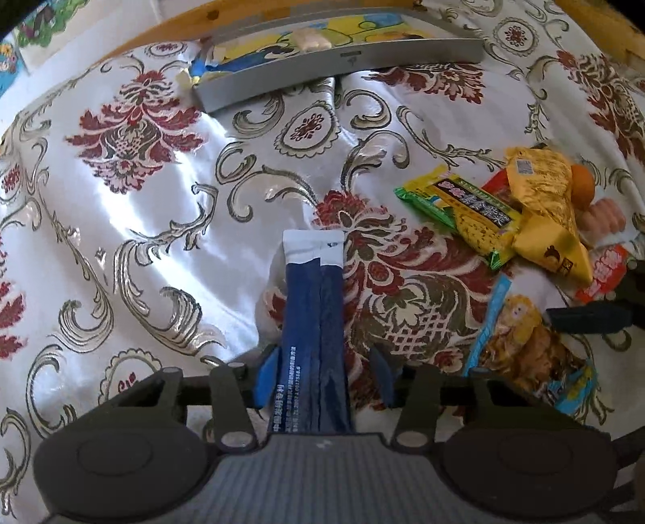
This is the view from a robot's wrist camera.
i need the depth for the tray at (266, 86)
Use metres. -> 0.263
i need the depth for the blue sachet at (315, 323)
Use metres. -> 0.162
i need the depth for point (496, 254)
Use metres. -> 0.161
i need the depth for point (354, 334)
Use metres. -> 0.170
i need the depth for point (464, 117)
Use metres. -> 0.245
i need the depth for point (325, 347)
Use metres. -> 0.153
